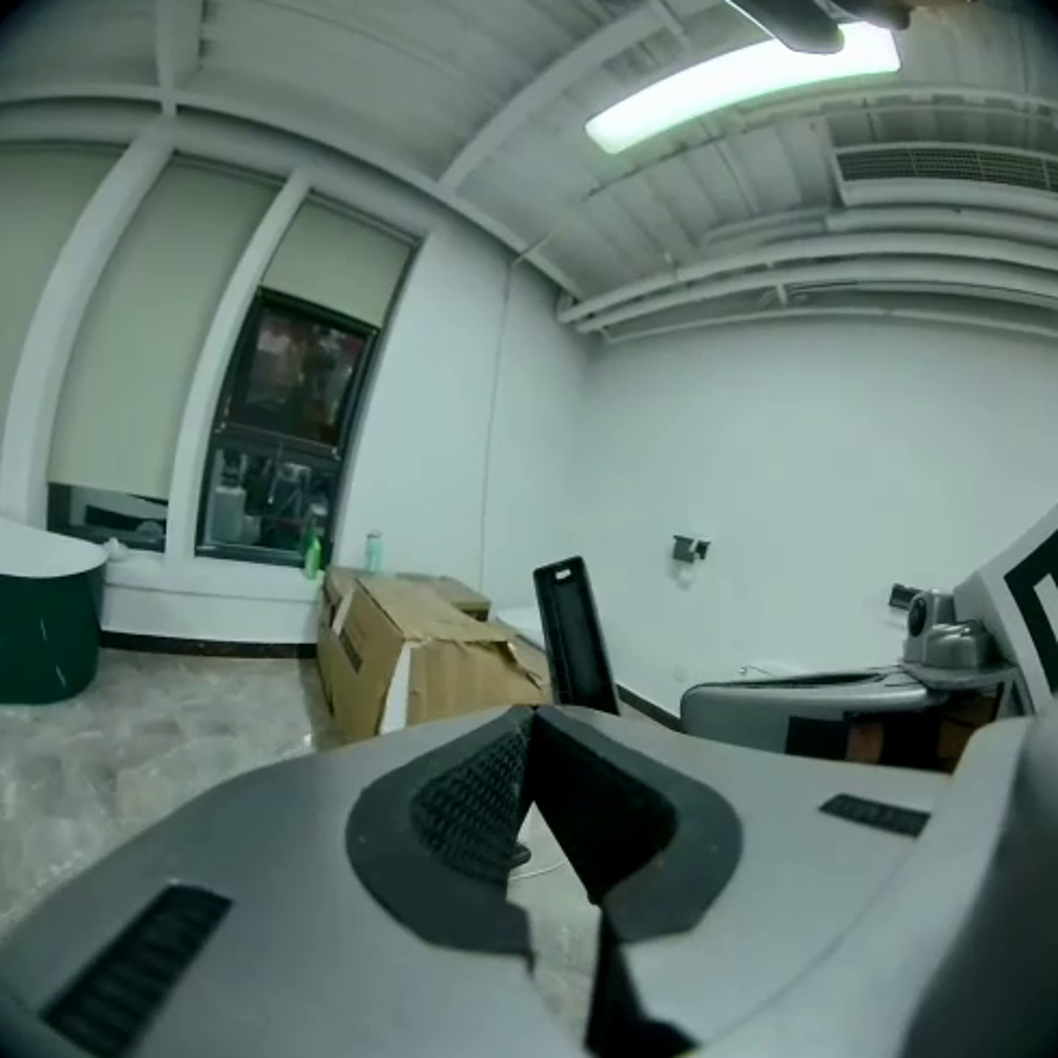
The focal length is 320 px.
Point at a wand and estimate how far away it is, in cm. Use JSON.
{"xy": [577, 635], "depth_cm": 22.2}
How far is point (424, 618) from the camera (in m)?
0.837
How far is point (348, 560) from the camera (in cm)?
155.9
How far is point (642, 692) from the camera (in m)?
1.794
